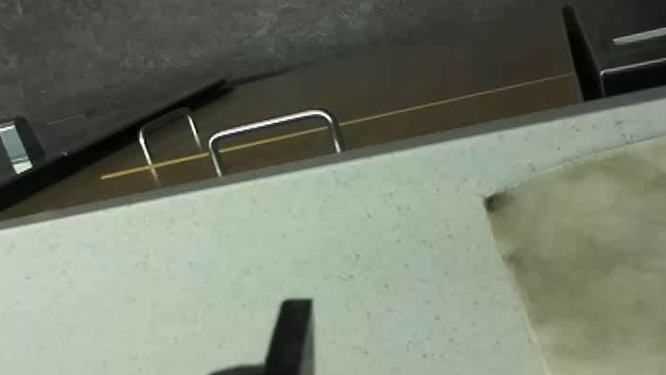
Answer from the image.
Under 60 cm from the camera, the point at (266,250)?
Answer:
Yep.
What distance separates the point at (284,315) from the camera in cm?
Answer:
14.2 cm.
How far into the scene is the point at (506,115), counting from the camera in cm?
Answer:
48.7 cm.
